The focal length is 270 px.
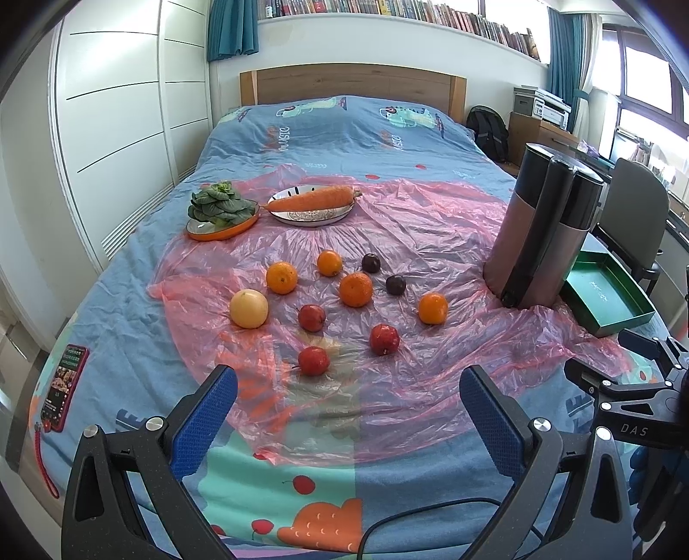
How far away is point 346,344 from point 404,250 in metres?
0.198

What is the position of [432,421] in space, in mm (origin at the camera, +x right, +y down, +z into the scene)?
(85, 125, 224)

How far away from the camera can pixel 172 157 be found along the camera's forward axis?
1.054m

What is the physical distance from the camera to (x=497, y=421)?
71 millimetres

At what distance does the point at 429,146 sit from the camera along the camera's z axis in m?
1.114

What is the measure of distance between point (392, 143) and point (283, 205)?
83.3 cm

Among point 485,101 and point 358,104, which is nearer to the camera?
point 358,104

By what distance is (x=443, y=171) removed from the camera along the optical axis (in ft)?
2.701

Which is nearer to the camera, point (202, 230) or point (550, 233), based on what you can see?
point (550, 233)

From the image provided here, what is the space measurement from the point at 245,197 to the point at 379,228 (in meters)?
0.340

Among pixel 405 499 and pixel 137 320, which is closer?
pixel 405 499

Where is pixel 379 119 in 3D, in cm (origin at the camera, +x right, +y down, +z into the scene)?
(16.7, -83.9, 108.9)

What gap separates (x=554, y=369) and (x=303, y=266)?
38.8cm

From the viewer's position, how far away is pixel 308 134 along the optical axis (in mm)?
1033

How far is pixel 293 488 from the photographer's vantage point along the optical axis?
0.180 meters

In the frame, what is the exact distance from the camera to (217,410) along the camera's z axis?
88mm

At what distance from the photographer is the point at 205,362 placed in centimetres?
26.2

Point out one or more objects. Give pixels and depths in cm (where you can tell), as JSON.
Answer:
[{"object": "pale yellow fruit", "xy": [249, 308], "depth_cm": 30.8}, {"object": "orange plate", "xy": [224, 233], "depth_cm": 46.3}, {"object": "empty green tray", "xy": [607, 297]}, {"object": "pink plastic sheet", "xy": [414, 224], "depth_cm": 48.0}, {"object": "phone", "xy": [65, 384]}]
